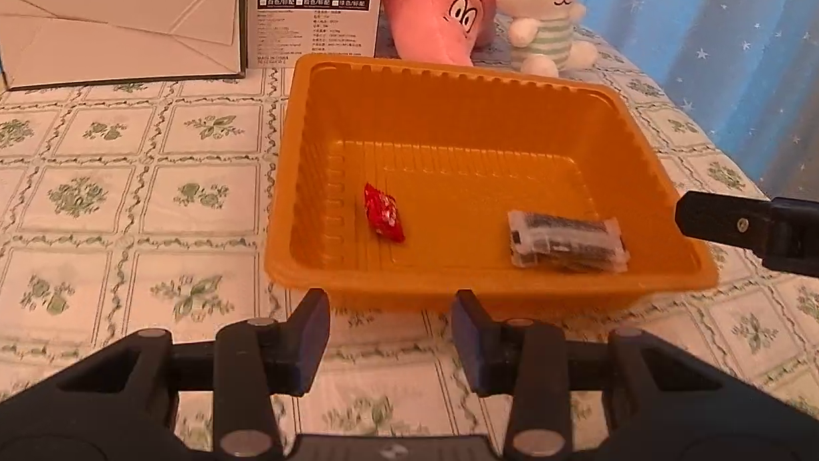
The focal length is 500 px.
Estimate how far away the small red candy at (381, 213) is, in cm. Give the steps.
True span ≈ 3.7 cm
Edge pixels: (375, 188), (388, 240)
Span in the image = √((388 - 375)² + (240 - 188)²) = 54 px
Depth = focal length × true span / span in the image = 500 × 3.7 / 54 = 34.3 cm
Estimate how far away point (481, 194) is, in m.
0.387
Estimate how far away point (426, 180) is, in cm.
39.1
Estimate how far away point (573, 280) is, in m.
0.252
